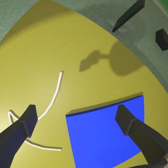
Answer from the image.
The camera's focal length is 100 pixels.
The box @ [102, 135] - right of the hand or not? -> Yes.
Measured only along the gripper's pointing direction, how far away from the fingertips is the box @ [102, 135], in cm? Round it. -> 8 centimeters.
